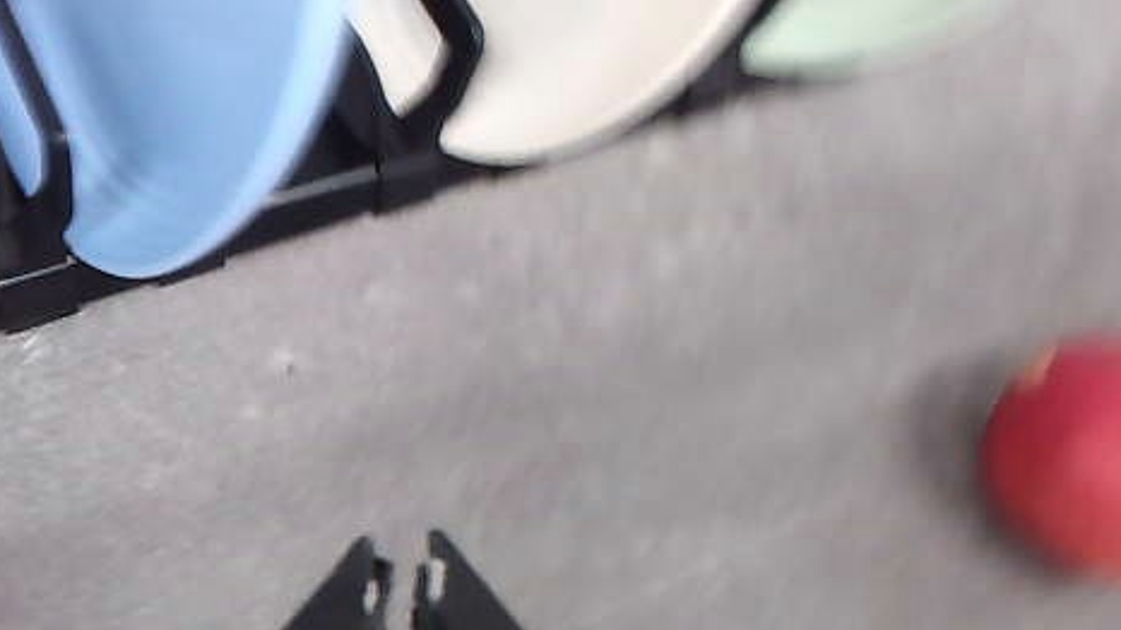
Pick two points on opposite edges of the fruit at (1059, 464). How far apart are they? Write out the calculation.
Physical span: about 7.1 cm
Edge pixels: (1059, 345), (1059, 561)
Span in the image = 561 - 345 = 216 px
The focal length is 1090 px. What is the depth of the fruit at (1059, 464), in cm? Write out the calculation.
Distance = focal length * physical span / span in the image = 1090 * 7.1 / 216 = 35.8 cm
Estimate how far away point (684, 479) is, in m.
0.37
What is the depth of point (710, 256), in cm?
42.0
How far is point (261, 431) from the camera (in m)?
0.35
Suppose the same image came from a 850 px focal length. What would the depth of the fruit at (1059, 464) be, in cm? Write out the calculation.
Distance = focal length * physical span / span in the image = 850 * 7.1 / 216 = 27.9 cm
